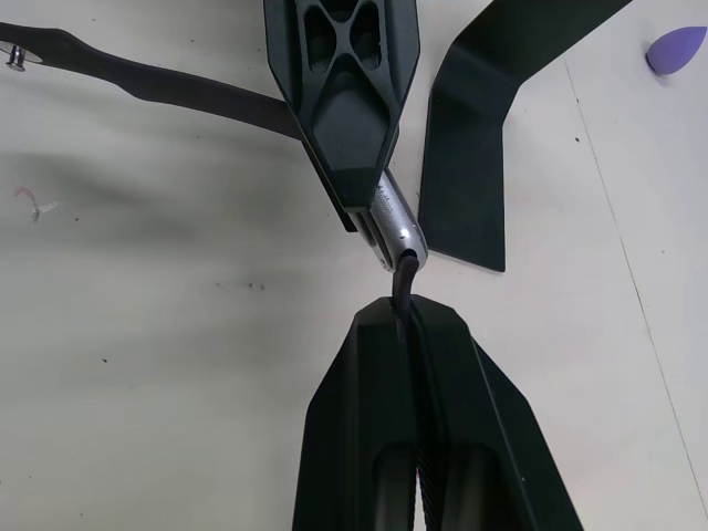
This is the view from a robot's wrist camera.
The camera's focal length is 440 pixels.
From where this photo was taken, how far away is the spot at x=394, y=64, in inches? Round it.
3 in

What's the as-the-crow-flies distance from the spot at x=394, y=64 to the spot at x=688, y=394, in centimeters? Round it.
31 cm

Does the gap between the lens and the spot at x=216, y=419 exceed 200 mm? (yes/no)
No

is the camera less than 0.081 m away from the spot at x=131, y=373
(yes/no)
No

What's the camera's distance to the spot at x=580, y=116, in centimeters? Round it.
30 cm

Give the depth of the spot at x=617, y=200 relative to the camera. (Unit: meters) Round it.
0.30 m

